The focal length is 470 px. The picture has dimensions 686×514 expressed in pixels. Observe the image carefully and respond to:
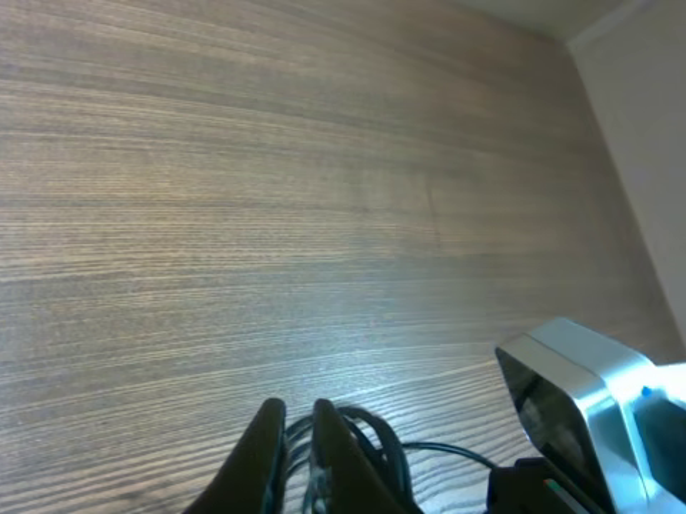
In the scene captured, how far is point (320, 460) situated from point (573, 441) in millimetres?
99

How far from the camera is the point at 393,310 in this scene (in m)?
0.454

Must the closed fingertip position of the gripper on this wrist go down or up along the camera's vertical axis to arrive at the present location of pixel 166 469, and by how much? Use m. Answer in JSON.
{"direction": "down", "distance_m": 0.109}

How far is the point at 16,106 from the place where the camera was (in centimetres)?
31.4

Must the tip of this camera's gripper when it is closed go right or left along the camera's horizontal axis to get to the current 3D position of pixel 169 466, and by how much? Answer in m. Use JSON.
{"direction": "left", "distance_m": 0.108}

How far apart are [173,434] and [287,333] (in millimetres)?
118

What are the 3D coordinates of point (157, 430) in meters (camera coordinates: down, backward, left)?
(0.118, -0.305, 0.126)

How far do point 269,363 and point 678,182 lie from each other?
2.378 feet

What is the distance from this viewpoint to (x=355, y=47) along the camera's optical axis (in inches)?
21.35

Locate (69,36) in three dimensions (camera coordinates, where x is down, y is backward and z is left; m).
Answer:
(-0.177, -0.352, 0.219)

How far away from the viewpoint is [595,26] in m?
0.833

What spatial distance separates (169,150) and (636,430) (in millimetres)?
357

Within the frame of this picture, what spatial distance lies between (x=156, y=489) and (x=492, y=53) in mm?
711

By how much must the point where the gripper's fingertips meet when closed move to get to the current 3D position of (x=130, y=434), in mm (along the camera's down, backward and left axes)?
(84, -199, 131)

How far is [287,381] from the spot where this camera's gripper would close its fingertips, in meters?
0.285

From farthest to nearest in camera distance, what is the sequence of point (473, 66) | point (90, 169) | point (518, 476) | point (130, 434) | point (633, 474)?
point (473, 66) → point (90, 169) → point (130, 434) → point (518, 476) → point (633, 474)

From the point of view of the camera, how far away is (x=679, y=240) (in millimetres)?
761

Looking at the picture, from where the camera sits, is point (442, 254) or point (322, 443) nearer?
point (322, 443)

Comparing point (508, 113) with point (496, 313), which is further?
point (508, 113)

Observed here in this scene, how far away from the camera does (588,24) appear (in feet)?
2.746

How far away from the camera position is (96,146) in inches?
13.33

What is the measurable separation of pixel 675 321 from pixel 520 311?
14.93 inches

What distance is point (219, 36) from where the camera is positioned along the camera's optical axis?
43.6 centimetres

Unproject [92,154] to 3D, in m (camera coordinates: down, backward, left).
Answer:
(-0.077, -0.334, 0.189)

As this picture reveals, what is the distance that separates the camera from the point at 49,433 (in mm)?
269

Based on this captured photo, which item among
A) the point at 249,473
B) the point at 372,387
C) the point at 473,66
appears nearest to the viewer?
the point at 249,473
